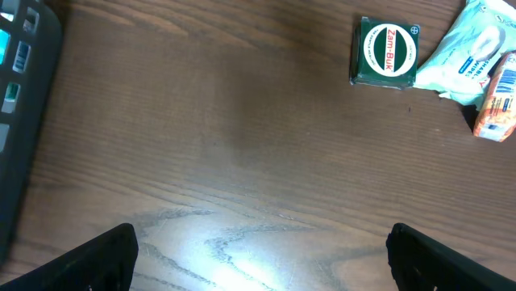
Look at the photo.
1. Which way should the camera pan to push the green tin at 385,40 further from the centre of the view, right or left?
left
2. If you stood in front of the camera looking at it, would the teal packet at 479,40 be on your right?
no
